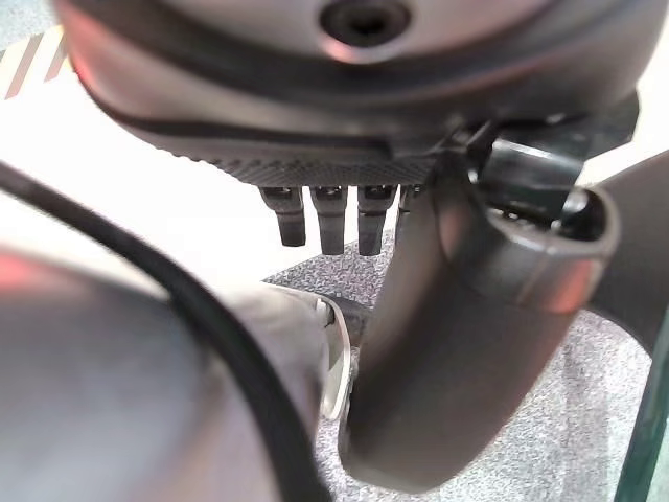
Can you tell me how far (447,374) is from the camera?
6.5 centimetres

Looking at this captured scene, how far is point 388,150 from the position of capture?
0.205 ft

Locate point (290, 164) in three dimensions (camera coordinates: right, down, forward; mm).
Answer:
(-14, -23, 74)

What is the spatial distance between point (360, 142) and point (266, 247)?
0.46 metres

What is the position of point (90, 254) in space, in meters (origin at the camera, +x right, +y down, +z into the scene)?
(-0.073, -0.003, 0.089)

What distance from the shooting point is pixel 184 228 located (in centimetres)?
48.8

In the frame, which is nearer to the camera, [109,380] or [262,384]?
[109,380]

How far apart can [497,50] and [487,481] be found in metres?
0.62

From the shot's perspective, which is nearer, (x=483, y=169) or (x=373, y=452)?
(x=483, y=169)

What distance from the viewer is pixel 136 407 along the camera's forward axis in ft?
0.22

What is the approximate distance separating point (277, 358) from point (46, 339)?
6.2 cm

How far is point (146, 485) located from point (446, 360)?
8.9 cm

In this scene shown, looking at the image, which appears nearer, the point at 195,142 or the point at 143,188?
the point at 195,142

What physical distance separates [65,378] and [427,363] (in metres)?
0.07

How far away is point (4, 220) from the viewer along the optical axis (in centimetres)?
10.4

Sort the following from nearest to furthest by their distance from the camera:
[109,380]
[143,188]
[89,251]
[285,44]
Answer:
[285,44]
[109,380]
[89,251]
[143,188]

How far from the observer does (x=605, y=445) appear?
53.7 cm

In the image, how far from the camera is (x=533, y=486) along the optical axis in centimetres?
51.3

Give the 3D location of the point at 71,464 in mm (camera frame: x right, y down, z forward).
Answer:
(-69, 49, 77)

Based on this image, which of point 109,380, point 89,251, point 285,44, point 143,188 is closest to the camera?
point 285,44

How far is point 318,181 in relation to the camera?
84mm

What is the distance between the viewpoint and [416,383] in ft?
0.23

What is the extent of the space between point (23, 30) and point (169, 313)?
0.72 meters
